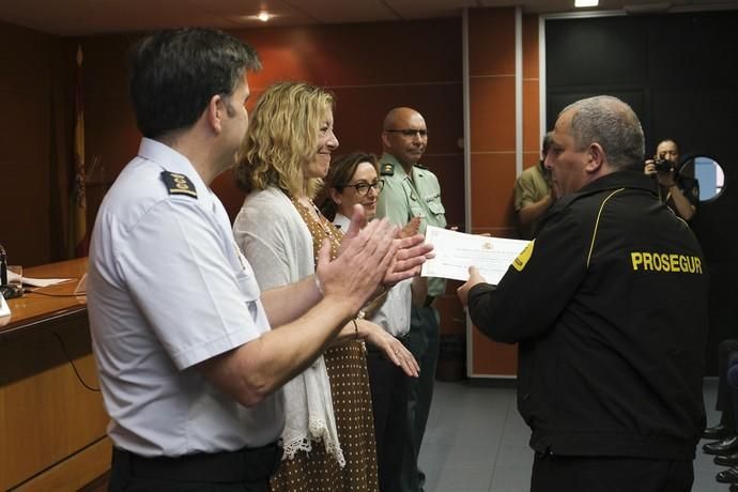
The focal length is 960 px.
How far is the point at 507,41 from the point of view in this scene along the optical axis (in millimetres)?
6844

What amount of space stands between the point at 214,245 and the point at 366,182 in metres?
2.39

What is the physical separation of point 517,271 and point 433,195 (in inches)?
105

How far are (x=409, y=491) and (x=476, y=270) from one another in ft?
5.53

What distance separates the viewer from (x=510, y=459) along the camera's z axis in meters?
5.13

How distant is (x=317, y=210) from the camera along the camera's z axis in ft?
9.43

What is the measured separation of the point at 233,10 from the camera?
22.5 feet

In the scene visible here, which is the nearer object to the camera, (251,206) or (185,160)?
(185,160)

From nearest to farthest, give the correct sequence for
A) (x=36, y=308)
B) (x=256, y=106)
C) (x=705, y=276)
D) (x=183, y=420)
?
1. (x=183, y=420)
2. (x=705, y=276)
3. (x=256, y=106)
4. (x=36, y=308)

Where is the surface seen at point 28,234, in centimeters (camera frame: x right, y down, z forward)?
(-277, -9, 781)

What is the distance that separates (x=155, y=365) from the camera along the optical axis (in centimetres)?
156

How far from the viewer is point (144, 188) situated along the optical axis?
5.05 ft

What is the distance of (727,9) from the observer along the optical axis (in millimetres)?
6828

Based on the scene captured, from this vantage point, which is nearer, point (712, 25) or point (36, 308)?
point (36, 308)

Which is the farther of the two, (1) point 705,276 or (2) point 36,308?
(2) point 36,308

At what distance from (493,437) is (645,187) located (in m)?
3.48

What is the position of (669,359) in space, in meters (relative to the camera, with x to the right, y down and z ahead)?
(0.70, 0.27, 2.24)

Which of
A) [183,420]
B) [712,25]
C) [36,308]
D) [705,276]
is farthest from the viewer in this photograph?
[712,25]

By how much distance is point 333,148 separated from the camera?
2871mm

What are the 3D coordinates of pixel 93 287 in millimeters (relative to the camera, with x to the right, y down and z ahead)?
(-457, 68, 1592)

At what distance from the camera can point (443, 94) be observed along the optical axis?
742 centimetres

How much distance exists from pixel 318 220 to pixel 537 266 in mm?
798

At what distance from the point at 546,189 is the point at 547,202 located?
20 cm
